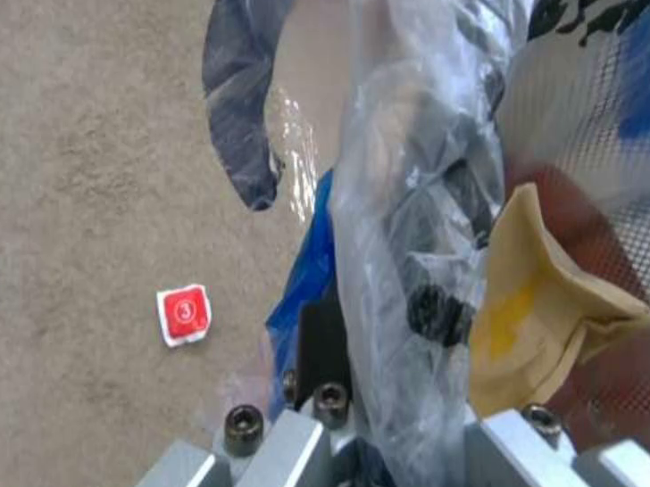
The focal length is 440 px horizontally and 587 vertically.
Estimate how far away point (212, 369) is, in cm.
42.3
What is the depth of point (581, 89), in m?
0.169
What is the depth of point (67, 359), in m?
0.393
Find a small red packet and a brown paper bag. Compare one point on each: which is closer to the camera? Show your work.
Small red packet: at (184, 307), depth ≈ 42.9 cm
Brown paper bag: at (550, 316), depth ≈ 18.3 cm
Depths: 18.3 < 42.9
Closer to the camera: brown paper bag
